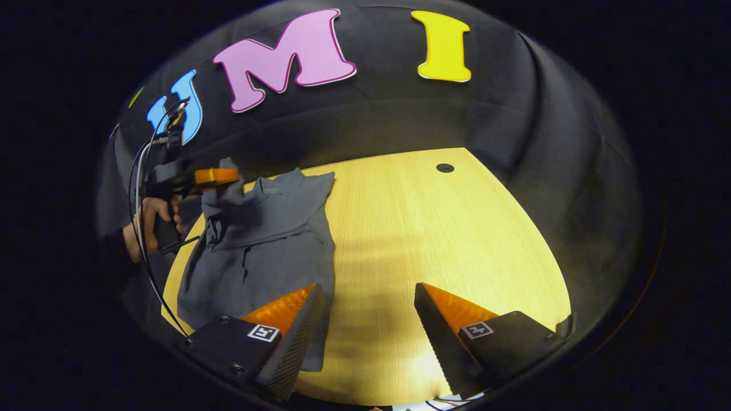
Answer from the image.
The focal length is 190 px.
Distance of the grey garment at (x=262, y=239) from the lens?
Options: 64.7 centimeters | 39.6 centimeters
39.6 centimeters
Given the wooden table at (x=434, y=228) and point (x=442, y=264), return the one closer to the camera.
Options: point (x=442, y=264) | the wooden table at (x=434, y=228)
point (x=442, y=264)
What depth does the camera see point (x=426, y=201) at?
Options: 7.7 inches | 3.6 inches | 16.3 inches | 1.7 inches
16.3 inches
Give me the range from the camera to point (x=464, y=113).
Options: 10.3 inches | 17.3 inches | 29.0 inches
17.3 inches
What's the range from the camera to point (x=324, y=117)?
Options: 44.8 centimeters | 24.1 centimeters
44.8 centimeters
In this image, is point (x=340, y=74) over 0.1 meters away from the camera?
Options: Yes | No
Yes
